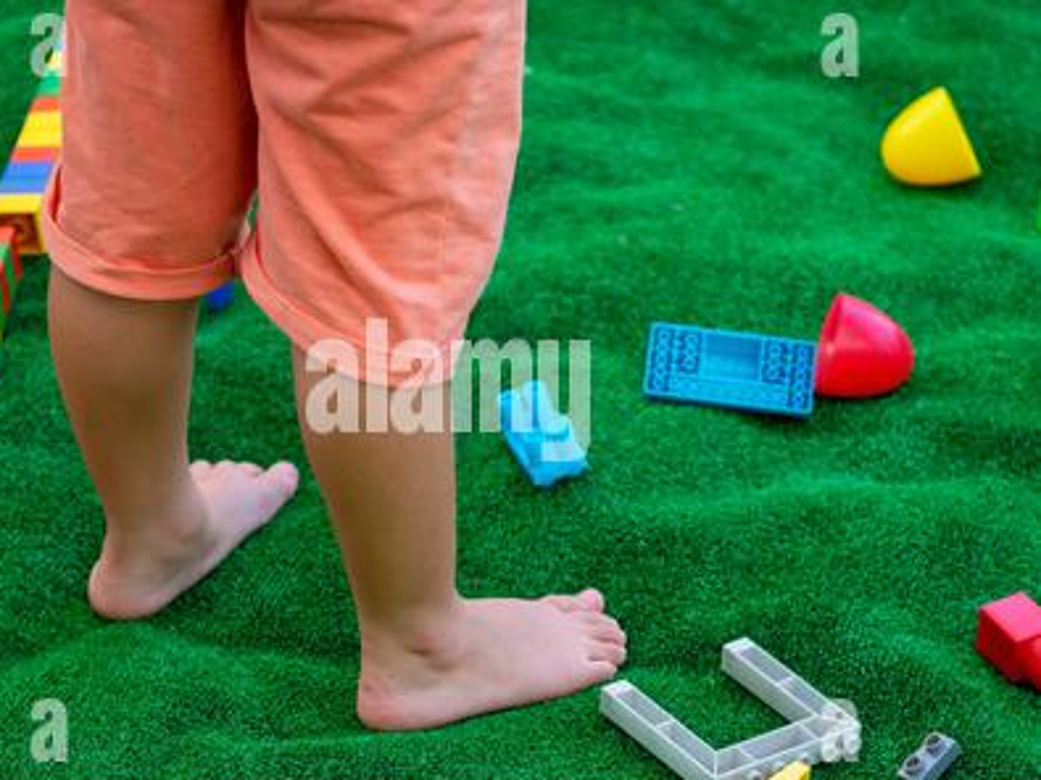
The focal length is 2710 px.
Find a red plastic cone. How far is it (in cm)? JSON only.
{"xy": [860, 351], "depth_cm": 173.7}
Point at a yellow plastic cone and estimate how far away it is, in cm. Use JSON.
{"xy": [928, 143], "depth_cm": 195.8}
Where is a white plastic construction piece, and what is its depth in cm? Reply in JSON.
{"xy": [749, 754], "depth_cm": 144.9}
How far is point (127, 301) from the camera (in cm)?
143.4
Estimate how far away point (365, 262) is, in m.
1.333
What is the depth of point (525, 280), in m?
1.848
